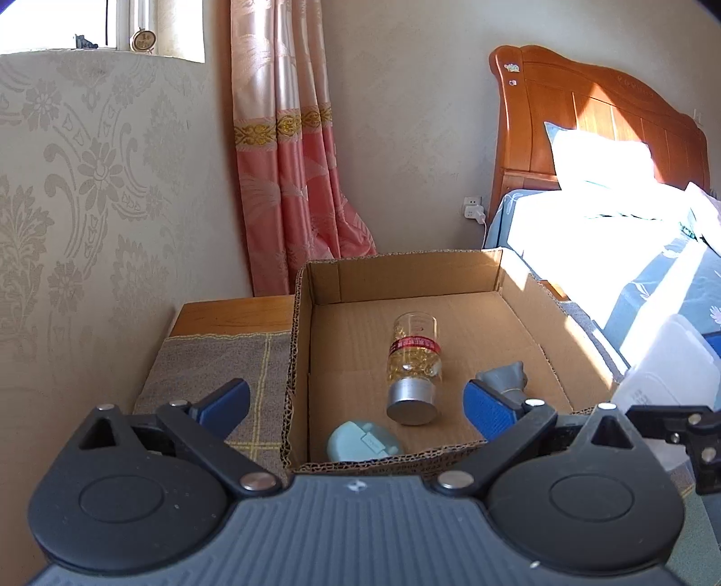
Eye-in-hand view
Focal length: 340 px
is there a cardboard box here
Yes.
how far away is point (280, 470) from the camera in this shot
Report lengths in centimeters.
Roughly 24.4 centimetres.
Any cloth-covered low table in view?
Yes.
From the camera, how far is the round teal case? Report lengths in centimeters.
Roughly 23.0 centimetres.
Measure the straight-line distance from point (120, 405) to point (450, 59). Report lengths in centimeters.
Roughly 146.3 centimetres.
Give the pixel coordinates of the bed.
(630, 225)
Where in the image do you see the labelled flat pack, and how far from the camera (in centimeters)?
There isn't a labelled flat pack in this view.
